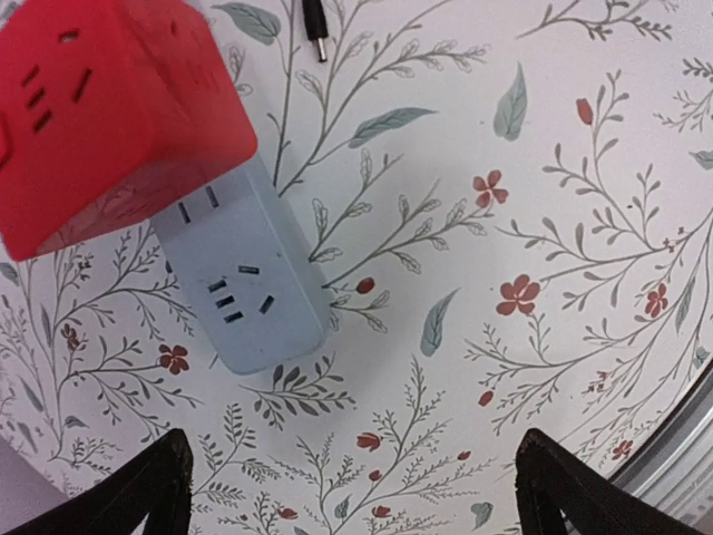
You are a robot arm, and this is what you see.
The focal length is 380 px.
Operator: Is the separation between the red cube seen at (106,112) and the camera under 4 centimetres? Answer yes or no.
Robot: No.
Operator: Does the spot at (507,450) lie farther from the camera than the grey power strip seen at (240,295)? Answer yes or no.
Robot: Yes.
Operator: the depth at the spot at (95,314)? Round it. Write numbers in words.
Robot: Seventeen centimetres.
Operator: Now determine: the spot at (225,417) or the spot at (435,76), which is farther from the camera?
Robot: The spot at (225,417).
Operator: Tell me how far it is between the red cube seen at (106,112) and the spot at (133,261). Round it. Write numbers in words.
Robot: Twelve centimetres.
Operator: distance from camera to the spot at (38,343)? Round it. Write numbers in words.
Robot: Eighteen centimetres.
